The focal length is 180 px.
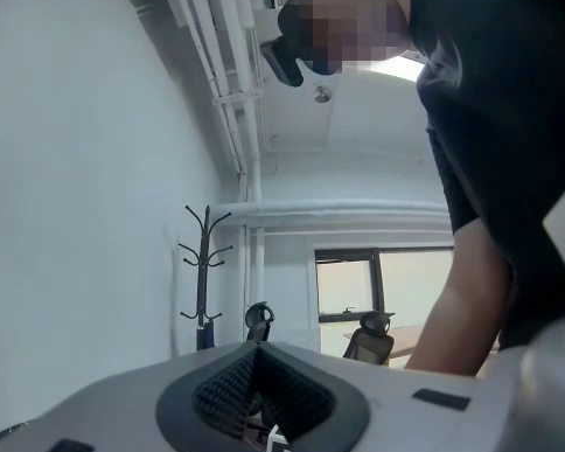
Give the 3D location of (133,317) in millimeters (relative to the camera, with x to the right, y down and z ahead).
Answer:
(-728, 429, 606)

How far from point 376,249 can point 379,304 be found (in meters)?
0.761

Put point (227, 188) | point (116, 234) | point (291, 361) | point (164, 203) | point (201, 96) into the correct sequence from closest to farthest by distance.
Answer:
point (291, 361), point (116, 234), point (164, 203), point (201, 96), point (227, 188)

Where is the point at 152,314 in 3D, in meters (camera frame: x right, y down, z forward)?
(-0.726, 0.482, 0.742)

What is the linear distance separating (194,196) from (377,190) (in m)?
2.197

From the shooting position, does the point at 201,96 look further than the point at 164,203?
Yes

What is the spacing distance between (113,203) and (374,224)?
8.315 ft

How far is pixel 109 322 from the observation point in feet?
1.495

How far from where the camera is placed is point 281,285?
1972 mm

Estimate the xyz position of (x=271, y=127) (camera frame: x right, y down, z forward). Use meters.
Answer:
(-0.121, -1.331, 2.296)

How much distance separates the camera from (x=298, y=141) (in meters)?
2.524

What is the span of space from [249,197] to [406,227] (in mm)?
2131

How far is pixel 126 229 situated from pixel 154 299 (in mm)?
435

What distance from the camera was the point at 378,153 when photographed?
8.493ft

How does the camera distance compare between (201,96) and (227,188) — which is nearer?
(201,96)

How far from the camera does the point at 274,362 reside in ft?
0.247

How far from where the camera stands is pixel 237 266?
6.216ft

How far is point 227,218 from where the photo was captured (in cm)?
191.4

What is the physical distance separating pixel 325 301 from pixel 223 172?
2.162m

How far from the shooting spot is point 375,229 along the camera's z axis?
2.229 metres

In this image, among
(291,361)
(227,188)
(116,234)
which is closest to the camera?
(291,361)

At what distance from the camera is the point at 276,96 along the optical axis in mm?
1909

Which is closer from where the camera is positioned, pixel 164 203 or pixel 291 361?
pixel 291 361
